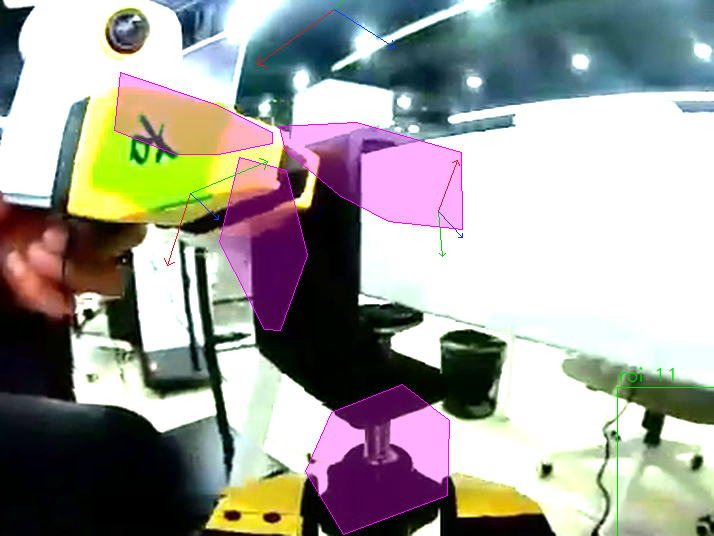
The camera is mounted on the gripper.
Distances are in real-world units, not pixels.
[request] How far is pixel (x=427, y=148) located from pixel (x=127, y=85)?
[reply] 0.056 m.
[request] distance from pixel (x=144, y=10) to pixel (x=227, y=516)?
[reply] 0.181 m.
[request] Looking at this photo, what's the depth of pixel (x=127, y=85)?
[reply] 0.060 m.
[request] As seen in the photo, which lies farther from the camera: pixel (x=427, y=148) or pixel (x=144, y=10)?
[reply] Pixel (x=144, y=10).
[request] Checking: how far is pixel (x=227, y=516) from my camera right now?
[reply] 0.075 m.
